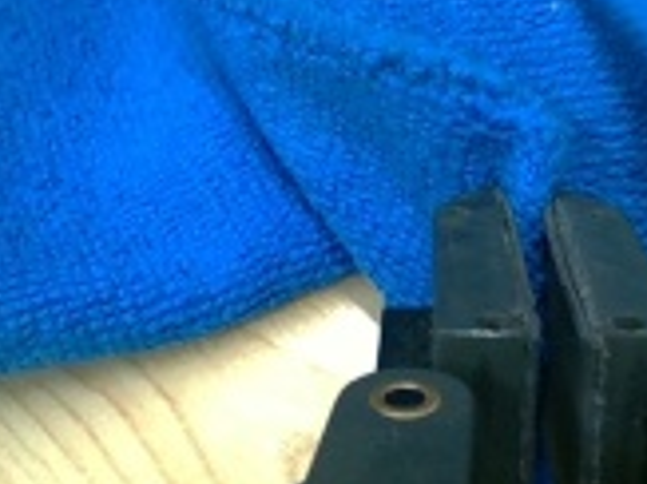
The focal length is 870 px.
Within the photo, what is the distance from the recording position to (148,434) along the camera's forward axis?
12.5 cm

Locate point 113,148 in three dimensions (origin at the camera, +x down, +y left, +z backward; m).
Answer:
(-0.013, 0.028, -0.122)

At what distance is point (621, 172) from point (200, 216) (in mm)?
53

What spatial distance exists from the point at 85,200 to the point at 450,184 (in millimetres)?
46

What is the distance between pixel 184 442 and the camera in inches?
4.84

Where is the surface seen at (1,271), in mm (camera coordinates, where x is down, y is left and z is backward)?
(3, 36, -104)

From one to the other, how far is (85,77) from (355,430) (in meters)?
0.084

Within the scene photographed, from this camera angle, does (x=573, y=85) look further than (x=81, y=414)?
No

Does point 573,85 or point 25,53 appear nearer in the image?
point 573,85

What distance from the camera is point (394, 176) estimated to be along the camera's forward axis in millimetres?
110

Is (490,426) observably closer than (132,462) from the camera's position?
Yes

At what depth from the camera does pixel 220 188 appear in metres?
0.117

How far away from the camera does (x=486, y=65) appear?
11.1 cm

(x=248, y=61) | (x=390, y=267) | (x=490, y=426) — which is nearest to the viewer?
(x=490, y=426)

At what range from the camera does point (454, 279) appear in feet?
0.268

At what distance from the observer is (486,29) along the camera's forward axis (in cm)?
11.4

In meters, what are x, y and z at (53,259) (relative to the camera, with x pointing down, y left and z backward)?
(0.002, 0.031, -0.106)

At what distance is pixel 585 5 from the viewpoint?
0.359 ft

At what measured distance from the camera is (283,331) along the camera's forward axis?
0.114 m

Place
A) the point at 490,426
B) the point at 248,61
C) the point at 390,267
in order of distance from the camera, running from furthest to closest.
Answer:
1. the point at 248,61
2. the point at 390,267
3. the point at 490,426
